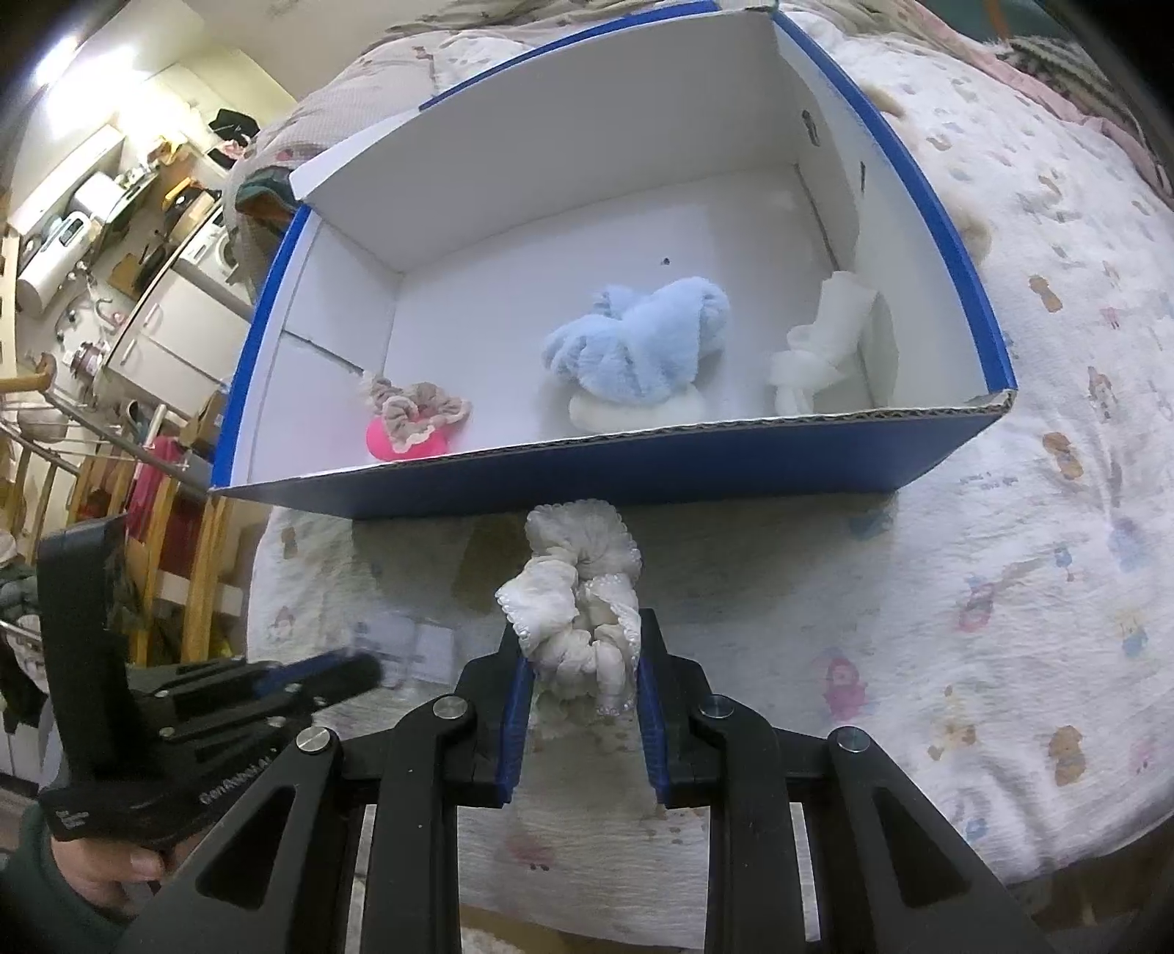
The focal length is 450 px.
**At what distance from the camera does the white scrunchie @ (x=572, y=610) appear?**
10.8 cm

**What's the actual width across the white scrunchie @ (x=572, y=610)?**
3.5 cm

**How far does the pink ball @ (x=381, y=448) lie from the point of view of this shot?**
24.6 cm

